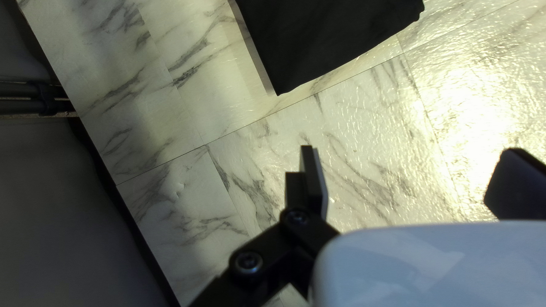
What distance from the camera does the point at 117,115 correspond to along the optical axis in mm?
460

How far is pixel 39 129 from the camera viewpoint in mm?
427

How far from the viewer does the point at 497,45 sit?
41.2 cm

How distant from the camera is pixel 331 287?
0.070 m

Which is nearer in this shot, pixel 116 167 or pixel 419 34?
pixel 419 34

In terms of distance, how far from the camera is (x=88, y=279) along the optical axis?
404 millimetres

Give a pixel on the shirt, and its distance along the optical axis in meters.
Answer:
(335,40), 0.398 meters

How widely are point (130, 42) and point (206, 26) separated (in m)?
0.111

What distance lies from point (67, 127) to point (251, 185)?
0.958 feet

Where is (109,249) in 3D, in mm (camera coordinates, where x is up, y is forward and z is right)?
(-127, 454, -240)

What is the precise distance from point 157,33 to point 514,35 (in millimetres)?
480

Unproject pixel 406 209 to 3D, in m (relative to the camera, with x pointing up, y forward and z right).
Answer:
(-0.069, 0.456, 0.192)

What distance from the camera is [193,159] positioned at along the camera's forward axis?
0.464 meters

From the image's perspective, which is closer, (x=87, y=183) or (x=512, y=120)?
(x=512, y=120)

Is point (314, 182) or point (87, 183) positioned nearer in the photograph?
point (314, 182)

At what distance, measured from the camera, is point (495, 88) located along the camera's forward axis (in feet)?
1.381

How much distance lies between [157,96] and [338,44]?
262 millimetres

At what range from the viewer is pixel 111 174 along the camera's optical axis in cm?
47.4
